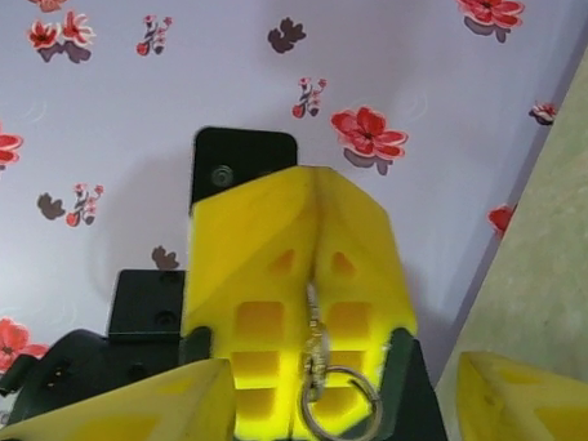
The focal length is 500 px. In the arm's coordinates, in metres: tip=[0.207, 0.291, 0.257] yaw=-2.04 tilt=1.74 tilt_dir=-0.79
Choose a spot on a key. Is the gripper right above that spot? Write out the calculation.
Key: pixel (313, 352)
Spot straight below the gripper: right of the image
Offset right in the image ~ -0.004 m
Offset up in the image ~ 0.014 m
Image right, in the arm's axes = (cos(yaw), sin(yaw)) = (cos(-2.04), sin(-2.04)) = (-0.452, -0.892)
Image up, in the arm's axes = (-sin(yaw), cos(yaw)) = (0.892, -0.452)
Move = offset right * image right + offset up * image up = -0.004 * (-0.452, -0.892) + 0.014 * (0.892, -0.452) = (0.014, -0.003) m
Target = tip + move = (0.207, 0.291) + (0.014, -0.003) = (0.221, 0.288) m
Length of the move = sqrt(0.014**2 + (-0.003)**2) = 0.014 m
Lined up (within 0.02 m)? 0.014 < 0.02, so yes
